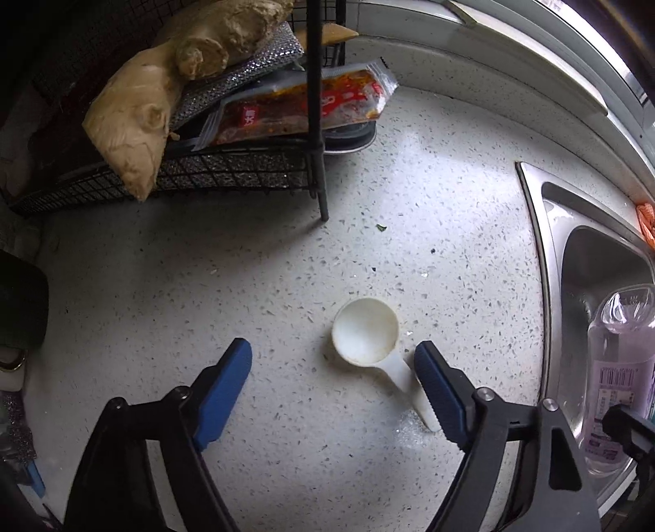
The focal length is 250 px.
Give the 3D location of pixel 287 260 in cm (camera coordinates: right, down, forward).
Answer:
(-2.3, -0.7, 13.0)

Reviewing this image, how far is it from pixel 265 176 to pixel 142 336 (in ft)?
0.392

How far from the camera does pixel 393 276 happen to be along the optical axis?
12.9 centimetres

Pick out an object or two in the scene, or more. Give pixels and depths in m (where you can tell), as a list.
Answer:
- white scoop (367,338): 0.107 m
- wire rack (172,180)
- sink (549,254)
- speckled counter (205,278): 0.128 m

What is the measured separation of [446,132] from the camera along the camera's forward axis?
156 millimetres

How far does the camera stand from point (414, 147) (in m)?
0.151

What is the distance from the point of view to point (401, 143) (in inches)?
5.96

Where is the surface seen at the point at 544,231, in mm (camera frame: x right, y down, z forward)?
(157, -32, 133)

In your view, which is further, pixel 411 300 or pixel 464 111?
pixel 464 111

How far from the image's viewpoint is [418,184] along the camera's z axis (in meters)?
0.143

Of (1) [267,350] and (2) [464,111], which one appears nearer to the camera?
(1) [267,350]

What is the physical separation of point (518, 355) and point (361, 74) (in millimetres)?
175

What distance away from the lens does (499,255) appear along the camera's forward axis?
13.2cm

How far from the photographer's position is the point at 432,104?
0.164 m

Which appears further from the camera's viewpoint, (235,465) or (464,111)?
(464,111)

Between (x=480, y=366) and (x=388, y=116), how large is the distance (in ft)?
0.595

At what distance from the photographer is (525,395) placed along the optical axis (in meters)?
0.109

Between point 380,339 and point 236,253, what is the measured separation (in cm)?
8.8
